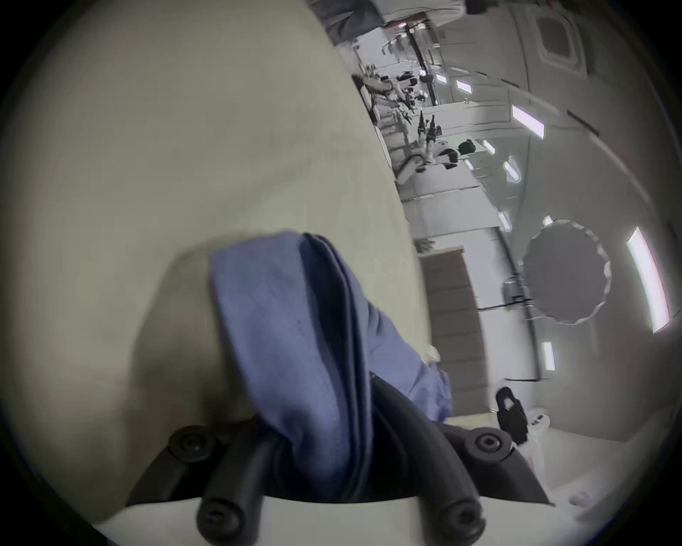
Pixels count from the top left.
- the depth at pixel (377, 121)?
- approximately 365.7cm
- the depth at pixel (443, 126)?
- approximately 410.5cm
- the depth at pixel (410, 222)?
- approximately 313.5cm
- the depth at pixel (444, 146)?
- approximately 202.9cm
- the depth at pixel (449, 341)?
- approximately 105.2cm
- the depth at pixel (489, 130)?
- approximately 377.0cm
